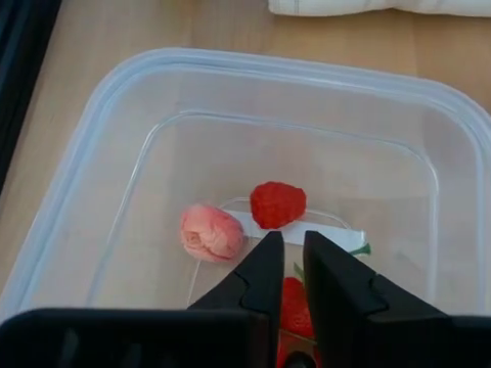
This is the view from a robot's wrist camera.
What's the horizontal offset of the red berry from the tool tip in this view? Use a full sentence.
The TCP must translate sideways to align with the red berry, by 0.4 cm left.

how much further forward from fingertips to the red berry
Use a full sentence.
Ignoring sideways offset, the red berry is ahead of the fingertips along the tool axis by 5.4 cm.

